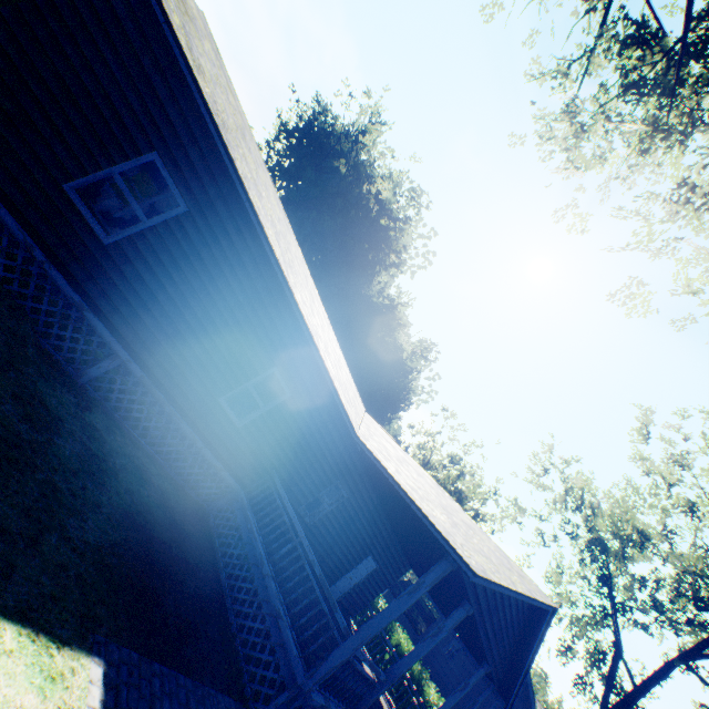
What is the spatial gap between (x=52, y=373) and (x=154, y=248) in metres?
2.91

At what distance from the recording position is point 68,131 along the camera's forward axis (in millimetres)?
5625

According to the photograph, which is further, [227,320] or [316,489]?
[316,489]

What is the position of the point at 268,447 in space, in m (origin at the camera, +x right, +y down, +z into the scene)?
(-2.40, 2.59, 9.91)

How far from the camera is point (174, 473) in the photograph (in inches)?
352

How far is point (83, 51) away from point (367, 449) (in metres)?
9.11

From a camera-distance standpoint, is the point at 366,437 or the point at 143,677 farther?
the point at 366,437

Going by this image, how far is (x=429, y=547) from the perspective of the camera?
9.16 m

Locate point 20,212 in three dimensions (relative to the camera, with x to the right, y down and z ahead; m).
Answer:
(-5.39, -2.30, 5.72)

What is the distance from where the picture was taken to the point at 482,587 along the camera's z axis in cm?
820

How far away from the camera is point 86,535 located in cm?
488

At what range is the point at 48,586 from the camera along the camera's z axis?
387 centimetres

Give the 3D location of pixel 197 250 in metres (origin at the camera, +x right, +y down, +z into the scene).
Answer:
(-3.17, -2.09, 7.17)

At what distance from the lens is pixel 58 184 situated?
581 cm

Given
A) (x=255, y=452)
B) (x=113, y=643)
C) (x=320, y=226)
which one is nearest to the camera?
(x=113, y=643)

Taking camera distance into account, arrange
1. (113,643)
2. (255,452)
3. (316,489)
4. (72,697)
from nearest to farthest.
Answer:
(72,697) < (113,643) < (255,452) < (316,489)

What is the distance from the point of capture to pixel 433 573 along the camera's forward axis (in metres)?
6.90

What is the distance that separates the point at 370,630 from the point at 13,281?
8798mm

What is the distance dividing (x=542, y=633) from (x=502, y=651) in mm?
1611

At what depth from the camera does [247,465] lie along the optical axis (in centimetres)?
982

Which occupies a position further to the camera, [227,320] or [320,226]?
[320,226]

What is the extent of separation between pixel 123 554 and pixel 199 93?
700 centimetres

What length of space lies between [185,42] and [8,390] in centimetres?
567
